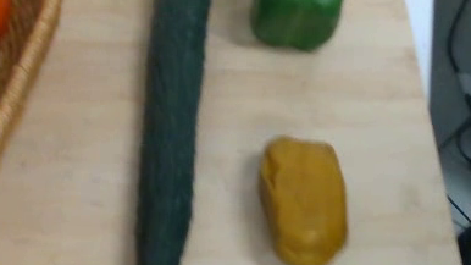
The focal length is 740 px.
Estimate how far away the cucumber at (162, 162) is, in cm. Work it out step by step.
True span ≈ 3.3 cm
Edge pixels: (141, 160), (193, 166)
Span in pixels = √((193 - 141)² + (166 - 160)²) = 52 px
Depth = focal length × true span / span in pixels = 740 × 3.3 / 52 = 47.0 cm
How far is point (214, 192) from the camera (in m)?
0.509
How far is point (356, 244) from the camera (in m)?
0.514
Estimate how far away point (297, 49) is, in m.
0.569
